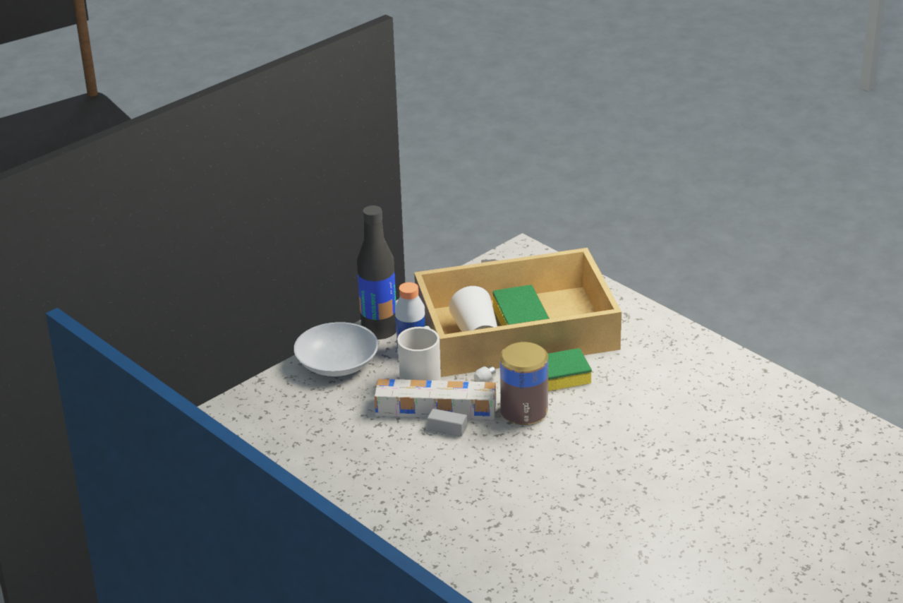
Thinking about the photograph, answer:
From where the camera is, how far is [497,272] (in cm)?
303.2

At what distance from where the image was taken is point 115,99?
5.733 meters

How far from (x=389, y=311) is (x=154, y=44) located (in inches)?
132.20

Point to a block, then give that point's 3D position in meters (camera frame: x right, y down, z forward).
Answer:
[447,422], at (-0.006, 0.185, 2.749)

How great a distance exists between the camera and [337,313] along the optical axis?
350.5 cm

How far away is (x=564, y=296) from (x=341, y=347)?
398 millimetres

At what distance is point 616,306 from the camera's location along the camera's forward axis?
2908 mm

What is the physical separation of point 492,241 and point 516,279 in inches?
75.78

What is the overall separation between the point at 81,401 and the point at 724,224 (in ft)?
9.072

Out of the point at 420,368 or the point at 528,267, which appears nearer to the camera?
the point at 420,368

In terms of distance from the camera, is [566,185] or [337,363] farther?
[566,185]

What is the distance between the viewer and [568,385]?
112.16 inches

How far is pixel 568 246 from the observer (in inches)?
194.36

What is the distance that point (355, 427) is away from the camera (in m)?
2.782

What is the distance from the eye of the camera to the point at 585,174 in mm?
5260

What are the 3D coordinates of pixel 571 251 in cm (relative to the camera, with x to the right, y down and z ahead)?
(20.4, -8.4, 304.8)

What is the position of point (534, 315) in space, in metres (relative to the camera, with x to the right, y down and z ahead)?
(0.136, 0.023, 2.956)

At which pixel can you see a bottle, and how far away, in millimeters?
(376, 277), 2910 millimeters
